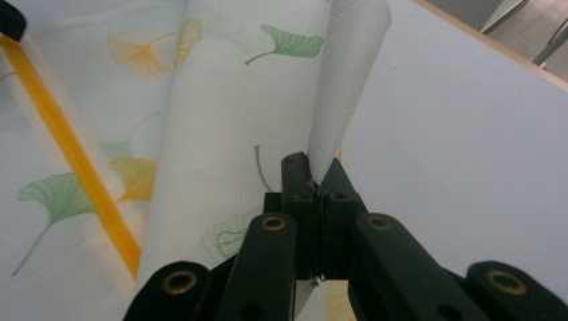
Query: The spot at [496, 298] and the spot at [415, 161]: which one is nearer to the camera? Return JSON.
Result: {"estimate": "spot at [496, 298]"}
Query: Depth to the spot at [511, 75], please. Give it in centimetres. Return JSON.
Result: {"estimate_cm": 29.2}
Query: What depth does the camera see the spot at [162, 34] at in centimetres? Return JSON.
Result: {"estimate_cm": 26.4}
Query: What is the depth value of the spot at [426, 83] in centimetres? Return JSON.
Result: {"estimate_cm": 26.6}
Query: How far is the spot at [438, 258] from me, looking through this camera in centimetres? Return JSON.
Result: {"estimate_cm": 17.5}
Query: how far away is the spot at [456, 306] from the camera in this shot
Give it in centimetres. Return JSON.
Result: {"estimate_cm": 4.8}
